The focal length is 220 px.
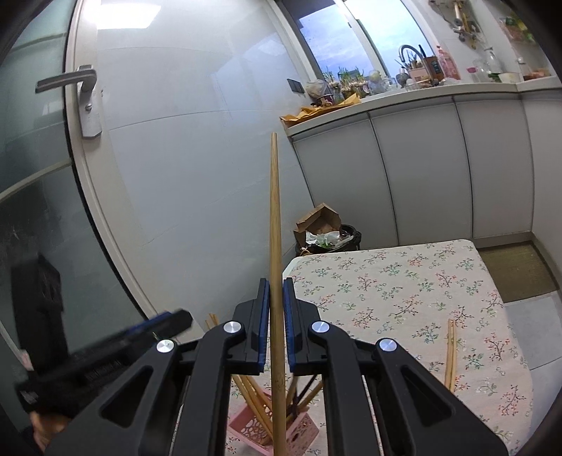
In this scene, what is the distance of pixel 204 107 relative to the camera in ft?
1.985

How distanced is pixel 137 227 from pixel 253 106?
2.417 ft

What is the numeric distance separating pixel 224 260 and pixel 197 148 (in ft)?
1.154

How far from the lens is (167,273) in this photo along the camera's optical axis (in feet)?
1.615

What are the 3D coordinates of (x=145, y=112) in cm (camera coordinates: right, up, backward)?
(-35.6, 32.7, -44.1)

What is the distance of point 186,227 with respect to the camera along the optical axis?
0.550 meters

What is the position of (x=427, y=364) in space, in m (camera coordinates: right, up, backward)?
(0.243, -0.213, -0.234)

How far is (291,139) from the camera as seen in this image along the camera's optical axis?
39.44 inches

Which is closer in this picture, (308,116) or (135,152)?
(135,152)

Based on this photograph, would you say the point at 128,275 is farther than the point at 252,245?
No

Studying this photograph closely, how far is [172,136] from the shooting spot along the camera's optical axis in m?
0.516

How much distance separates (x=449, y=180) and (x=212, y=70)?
3.490 feet

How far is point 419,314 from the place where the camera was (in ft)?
1.094

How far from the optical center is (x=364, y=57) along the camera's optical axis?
1.084 meters

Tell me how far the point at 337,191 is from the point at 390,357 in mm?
1015

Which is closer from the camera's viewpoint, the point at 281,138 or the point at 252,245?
the point at 252,245

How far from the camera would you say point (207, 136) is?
24.33 inches
